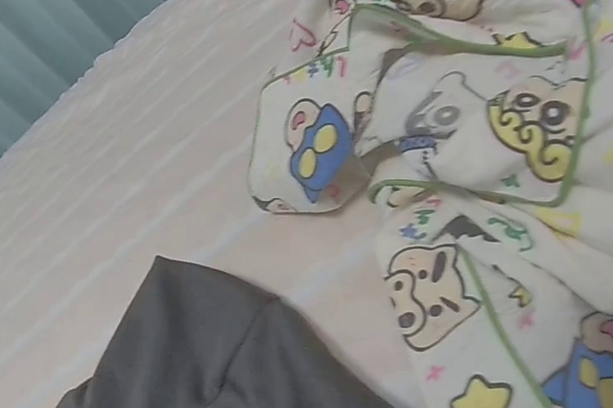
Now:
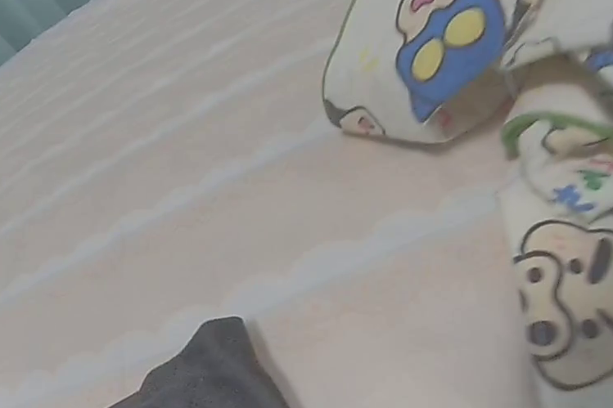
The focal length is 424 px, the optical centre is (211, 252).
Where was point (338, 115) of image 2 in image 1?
[264, 204]
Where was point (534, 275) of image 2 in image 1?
[398, 285]
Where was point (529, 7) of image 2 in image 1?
[364, 113]
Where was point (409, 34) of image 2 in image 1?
[294, 146]
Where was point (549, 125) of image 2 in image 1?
[390, 189]
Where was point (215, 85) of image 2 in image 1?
[177, 187]
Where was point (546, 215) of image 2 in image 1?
[403, 245]
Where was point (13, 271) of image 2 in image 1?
[52, 363]
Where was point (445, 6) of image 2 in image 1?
[311, 124]
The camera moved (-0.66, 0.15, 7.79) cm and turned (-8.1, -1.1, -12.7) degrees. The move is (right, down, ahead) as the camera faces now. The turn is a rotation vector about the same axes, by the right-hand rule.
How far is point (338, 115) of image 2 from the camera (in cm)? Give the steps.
In image 1: (264, 204)
Lens distortion: too large to triangulate
Estimated depth ≈ 16.6 cm
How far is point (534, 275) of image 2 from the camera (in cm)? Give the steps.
In image 1: (398, 285)
Lens distortion: too large to triangulate
Estimated depth ≈ 10.1 cm
